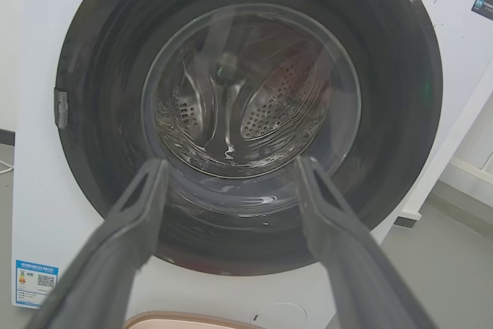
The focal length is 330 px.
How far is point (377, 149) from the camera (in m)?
0.458
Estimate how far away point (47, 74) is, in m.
0.407
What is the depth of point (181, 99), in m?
0.485
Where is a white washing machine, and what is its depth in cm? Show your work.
Position in the image: (243, 42)
Opposite edges: (19, 113), (449, 131)
Apparent size = sqrt((449 - 19)**2 + (131 - 113)**2) = 430 px
Actual size ~ 61.5 cm
Distance from the camera = focal length * actual size / apparent size = 330 * 61.5 / 430 = 47.2 cm
